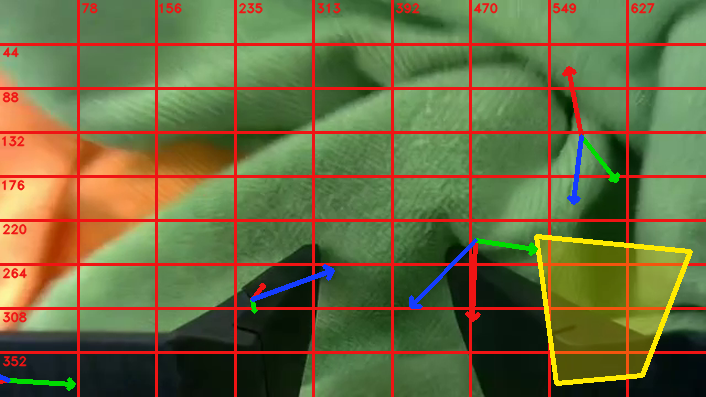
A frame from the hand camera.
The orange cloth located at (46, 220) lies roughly 11.3 centimetres from the fingertips.
